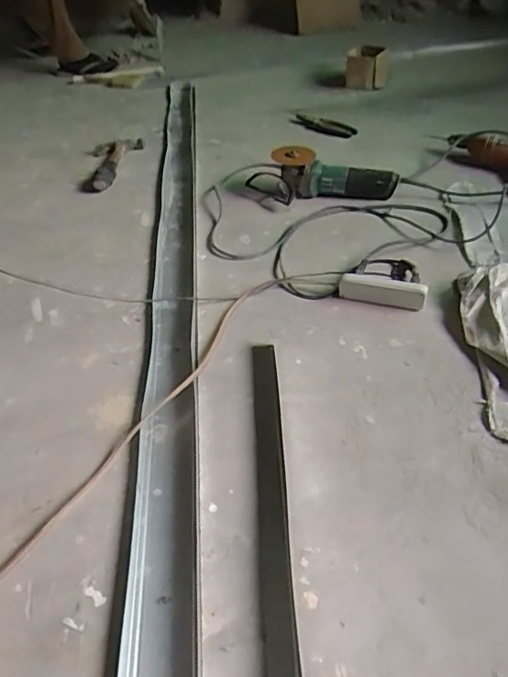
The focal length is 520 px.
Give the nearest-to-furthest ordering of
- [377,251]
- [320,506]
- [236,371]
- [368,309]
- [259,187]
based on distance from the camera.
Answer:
[320,506] → [236,371] → [368,309] → [377,251] → [259,187]

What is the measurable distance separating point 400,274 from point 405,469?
1.420 ft

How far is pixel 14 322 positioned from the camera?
928 millimetres

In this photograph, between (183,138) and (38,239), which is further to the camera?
(183,138)

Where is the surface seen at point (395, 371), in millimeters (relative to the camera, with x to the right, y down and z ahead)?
(211, 50, 777)

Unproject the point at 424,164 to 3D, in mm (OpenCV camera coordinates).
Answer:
(466, -476, 1431)

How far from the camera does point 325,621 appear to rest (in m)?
0.53

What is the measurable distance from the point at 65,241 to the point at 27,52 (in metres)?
1.30

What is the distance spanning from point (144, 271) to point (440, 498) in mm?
663

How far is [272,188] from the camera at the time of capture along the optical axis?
1.19 m

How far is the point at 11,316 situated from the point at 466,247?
0.86 metres

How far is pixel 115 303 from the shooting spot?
3.045ft

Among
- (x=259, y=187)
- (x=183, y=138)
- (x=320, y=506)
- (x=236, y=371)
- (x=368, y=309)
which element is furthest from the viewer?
(x=183, y=138)

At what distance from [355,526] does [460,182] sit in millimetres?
907

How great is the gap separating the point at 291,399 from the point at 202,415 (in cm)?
13.1

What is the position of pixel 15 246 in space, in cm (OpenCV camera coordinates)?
(-51.5, -19.9, 112.5)

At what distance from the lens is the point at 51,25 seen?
5.973 feet

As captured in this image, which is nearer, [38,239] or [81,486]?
[81,486]

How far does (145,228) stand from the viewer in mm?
1144

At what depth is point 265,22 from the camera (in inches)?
88.51

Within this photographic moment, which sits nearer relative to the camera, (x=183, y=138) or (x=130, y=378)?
(x=130, y=378)

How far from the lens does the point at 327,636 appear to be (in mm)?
523

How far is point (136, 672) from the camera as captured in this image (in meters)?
0.53
